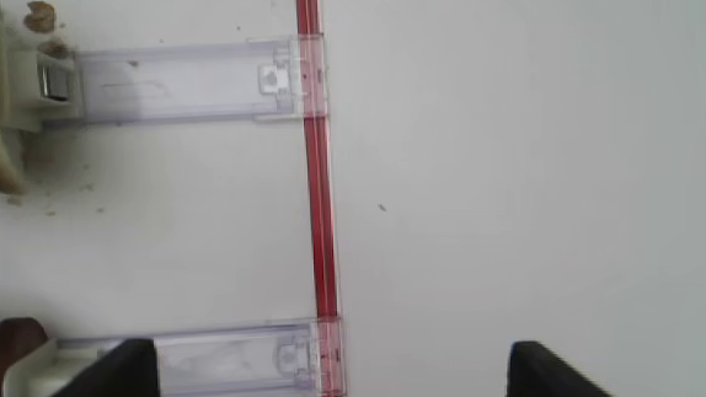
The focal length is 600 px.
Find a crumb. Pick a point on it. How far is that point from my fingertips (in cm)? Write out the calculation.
Where the fingertips would meet: at (333, 387), depth ≈ 11.9 cm
Crumb: at (39, 21), depth ≈ 27.9 cm
Ahead = object depth − fingertip depth = 27.9 − 11.9 = 16.0 cm
Right of the fingertips ≈ -13.6 cm
Down from the fingertips ≈ -12.5 cm
Total distance = √(ahead² + right² + down²) = √(16.0² + (-13.6)² + (-12.5)²) = 24.4 cm
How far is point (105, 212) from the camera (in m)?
0.285
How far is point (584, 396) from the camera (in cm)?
9.4
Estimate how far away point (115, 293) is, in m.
0.286
